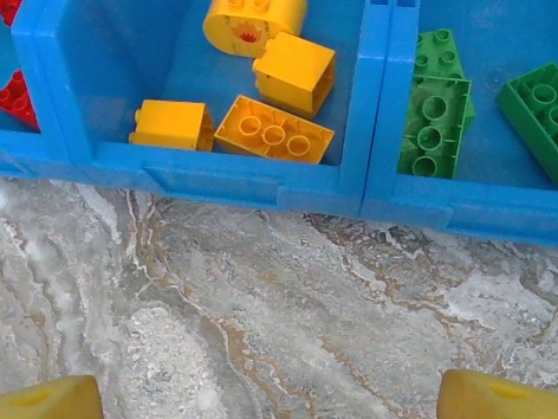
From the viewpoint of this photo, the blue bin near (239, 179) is 232 millimetres away.
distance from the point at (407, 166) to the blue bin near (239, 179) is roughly 96 millimetres
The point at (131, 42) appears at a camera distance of 266 millimetres.
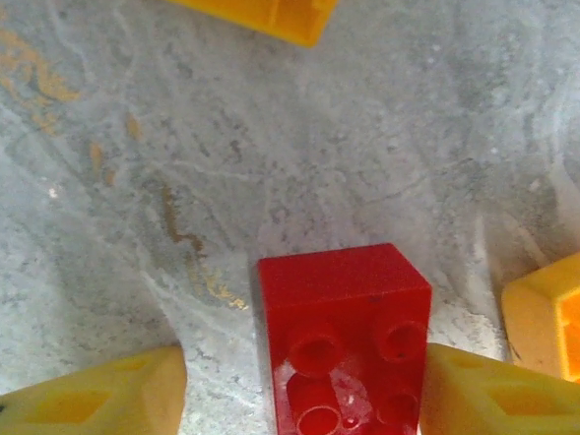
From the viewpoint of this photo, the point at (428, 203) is 87 millimetres away.
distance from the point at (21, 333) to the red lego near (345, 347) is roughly 69 millimetres
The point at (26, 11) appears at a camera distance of 62 millimetres.
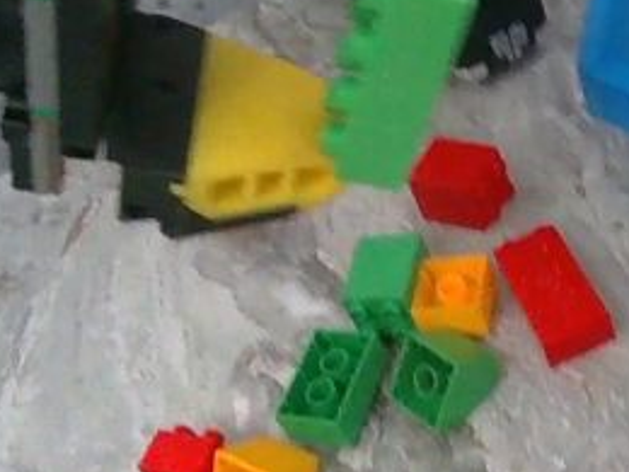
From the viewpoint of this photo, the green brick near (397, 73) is 222 millimetres away.
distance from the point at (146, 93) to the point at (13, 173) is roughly 41 millimetres
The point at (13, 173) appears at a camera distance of 241 millimetres.
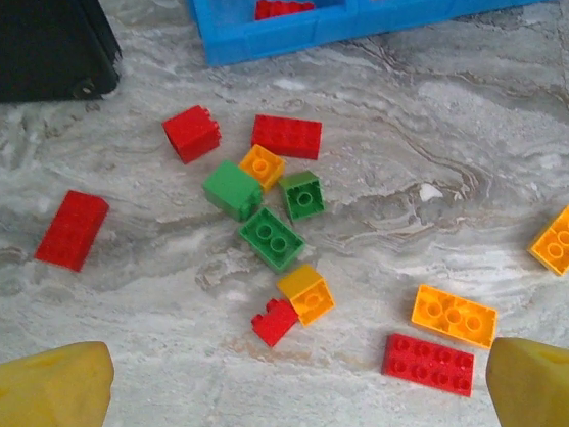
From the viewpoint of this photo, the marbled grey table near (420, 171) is 384 millimetres away.
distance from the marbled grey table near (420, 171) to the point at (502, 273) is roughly 117 millimetres
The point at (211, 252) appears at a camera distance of 349 millimetres.
